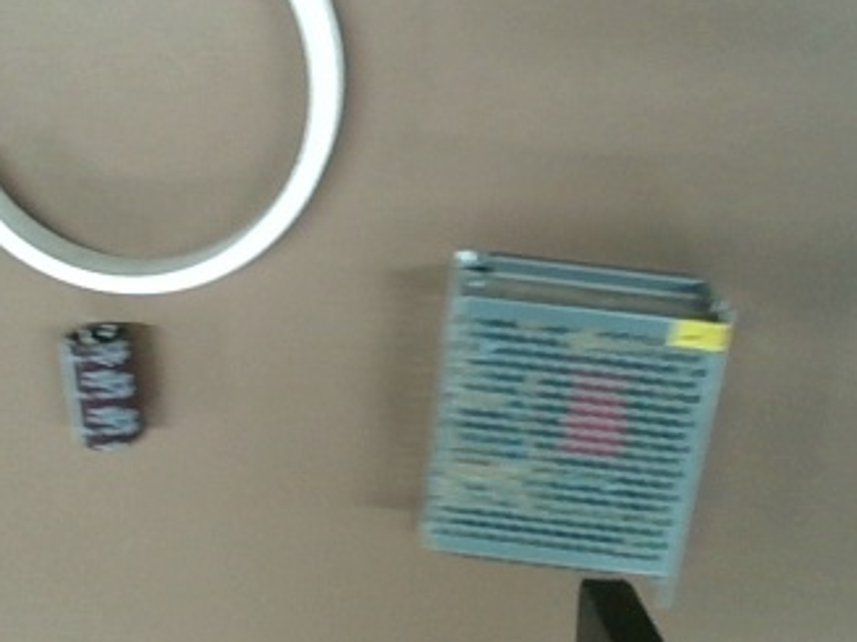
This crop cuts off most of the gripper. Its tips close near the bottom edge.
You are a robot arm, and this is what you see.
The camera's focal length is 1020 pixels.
how far do I still have to push forward to be even with the dark electrolytic capacitor
Tell me briefly.
About 246 mm.

does the tool need to go right to center on the dark electrolytic capacitor
(Y/N)
N

